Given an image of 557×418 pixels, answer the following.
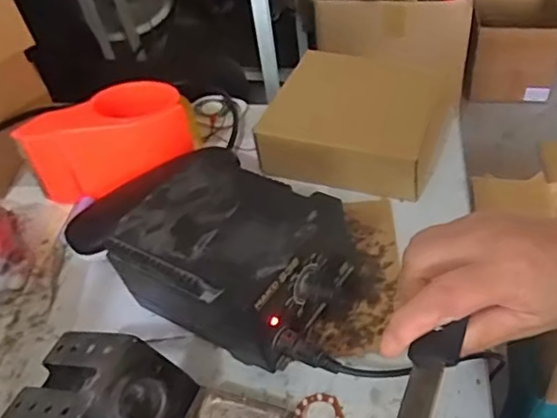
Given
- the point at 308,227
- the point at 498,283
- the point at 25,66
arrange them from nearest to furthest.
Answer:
the point at 498,283 → the point at 308,227 → the point at 25,66

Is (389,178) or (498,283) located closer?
(498,283)

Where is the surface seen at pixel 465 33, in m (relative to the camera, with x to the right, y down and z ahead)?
(0.528, -0.490, 1.572)

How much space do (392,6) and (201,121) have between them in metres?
1.018

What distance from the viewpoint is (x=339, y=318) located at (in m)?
0.454

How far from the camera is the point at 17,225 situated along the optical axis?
1.852 ft

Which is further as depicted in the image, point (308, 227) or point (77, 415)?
point (308, 227)

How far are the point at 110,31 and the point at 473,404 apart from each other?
1.892 metres

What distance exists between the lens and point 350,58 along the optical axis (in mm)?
1716

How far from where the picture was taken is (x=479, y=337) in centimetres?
27.0

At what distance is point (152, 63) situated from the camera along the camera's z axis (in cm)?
193.3

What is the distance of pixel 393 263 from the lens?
19.09 inches

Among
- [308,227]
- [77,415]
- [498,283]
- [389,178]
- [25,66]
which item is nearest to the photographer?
[498,283]

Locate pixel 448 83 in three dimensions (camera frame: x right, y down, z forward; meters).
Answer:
(0.531, -0.389, 1.743)

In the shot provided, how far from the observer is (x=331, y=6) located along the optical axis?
1547mm

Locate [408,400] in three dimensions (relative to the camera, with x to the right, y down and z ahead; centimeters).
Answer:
(5.9, 8.8, 25.0)

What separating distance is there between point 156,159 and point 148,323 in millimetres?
167

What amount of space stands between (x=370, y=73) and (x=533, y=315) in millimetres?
1557

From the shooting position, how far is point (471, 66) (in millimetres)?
1719

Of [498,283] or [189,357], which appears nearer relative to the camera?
[498,283]

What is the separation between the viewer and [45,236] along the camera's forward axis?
0.576 m

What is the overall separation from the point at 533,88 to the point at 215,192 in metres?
1.597

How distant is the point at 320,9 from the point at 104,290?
49.51 inches
